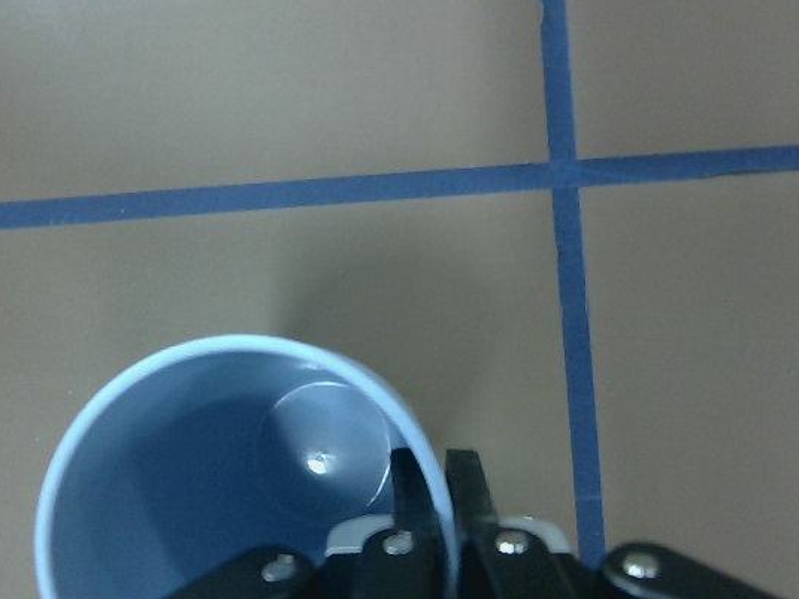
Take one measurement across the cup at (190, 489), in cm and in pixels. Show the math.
Physical size ≈ 8.0 cm
Edge pixels: (39, 500), (442, 473)
Size in pixels = sqrt((442 - 39)^2 + (500 - 473)^2) = 404 px
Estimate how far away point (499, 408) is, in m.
0.25
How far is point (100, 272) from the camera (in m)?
0.25
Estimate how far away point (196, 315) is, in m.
0.25
